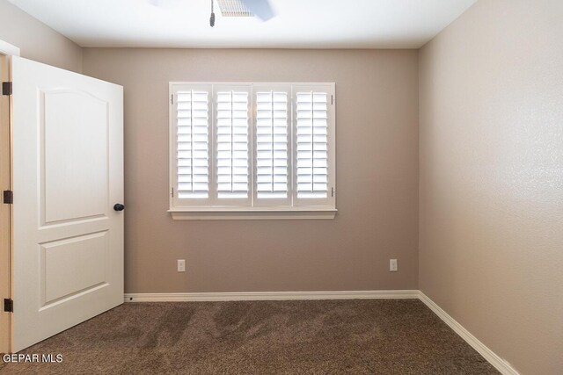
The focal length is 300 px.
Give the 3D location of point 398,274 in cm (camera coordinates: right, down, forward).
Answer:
(122, 91, 316)

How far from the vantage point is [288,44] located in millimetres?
2996

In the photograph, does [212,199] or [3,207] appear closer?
[3,207]

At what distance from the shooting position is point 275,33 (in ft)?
9.11

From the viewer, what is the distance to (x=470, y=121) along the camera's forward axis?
2.34m

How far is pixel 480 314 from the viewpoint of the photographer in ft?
7.30

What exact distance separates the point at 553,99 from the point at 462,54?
3.25 feet

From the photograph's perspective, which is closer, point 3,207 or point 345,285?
point 3,207

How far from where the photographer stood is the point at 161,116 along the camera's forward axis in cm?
307

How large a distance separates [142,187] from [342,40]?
247 centimetres

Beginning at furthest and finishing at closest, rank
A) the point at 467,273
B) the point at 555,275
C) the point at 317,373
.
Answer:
1. the point at 467,273
2. the point at 317,373
3. the point at 555,275

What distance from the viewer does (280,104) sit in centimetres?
303

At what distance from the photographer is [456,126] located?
99.0 inches

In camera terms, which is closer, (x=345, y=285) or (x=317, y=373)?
(x=317, y=373)

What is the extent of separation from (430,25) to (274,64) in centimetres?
146

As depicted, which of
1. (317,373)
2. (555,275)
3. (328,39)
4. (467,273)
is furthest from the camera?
(328,39)

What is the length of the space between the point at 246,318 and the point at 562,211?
238cm

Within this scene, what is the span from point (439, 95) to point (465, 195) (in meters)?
0.99

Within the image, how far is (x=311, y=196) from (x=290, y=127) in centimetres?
73

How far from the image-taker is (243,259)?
3129 mm

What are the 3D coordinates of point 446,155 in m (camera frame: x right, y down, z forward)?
(1.46, -0.28, 2.67)

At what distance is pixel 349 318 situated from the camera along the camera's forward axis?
2725 millimetres

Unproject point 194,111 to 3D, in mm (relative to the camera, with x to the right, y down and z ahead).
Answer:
(-867, -766, 3016)
